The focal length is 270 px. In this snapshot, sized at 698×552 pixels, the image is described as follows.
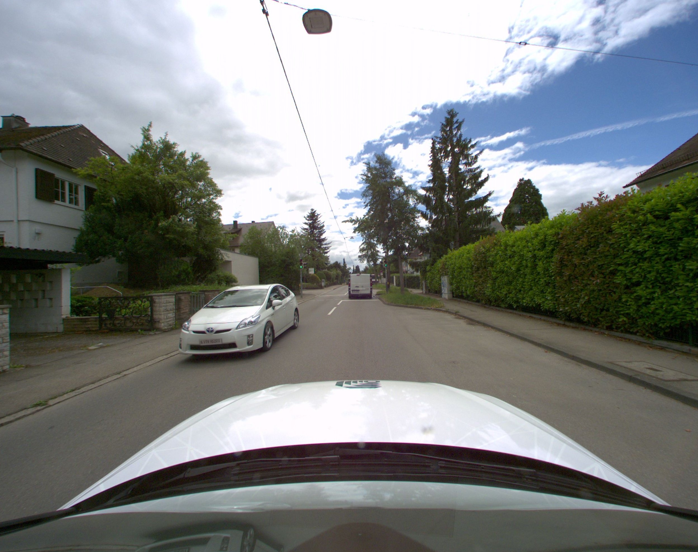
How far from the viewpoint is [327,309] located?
46.1 feet

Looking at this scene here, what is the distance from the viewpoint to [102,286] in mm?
13032

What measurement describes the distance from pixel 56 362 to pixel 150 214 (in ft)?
36.8

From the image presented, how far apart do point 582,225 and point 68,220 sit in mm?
20804

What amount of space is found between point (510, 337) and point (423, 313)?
4.72 metres

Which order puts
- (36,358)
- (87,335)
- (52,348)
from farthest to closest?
(87,335) > (52,348) > (36,358)

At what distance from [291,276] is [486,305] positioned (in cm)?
1879

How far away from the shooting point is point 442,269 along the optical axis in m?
18.0

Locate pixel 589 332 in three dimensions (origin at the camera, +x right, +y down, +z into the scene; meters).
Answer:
(5.71, 1.32, 6.33)

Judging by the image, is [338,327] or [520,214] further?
[520,214]

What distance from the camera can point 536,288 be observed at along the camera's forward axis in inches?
327

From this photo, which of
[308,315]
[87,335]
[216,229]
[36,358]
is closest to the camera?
[36,358]

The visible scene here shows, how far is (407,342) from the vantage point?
646 cm

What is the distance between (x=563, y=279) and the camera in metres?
7.12

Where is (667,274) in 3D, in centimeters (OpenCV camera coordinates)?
(578, -2, 482)

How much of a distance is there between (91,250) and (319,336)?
1265cm

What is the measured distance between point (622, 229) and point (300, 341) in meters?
7.45

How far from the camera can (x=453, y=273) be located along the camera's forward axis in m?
15.9

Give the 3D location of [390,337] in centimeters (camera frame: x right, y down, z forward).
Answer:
(110, 159, 709)

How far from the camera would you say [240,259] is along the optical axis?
22515 millimetres

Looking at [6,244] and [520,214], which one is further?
[520,214]

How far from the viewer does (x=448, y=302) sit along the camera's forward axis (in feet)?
47.6
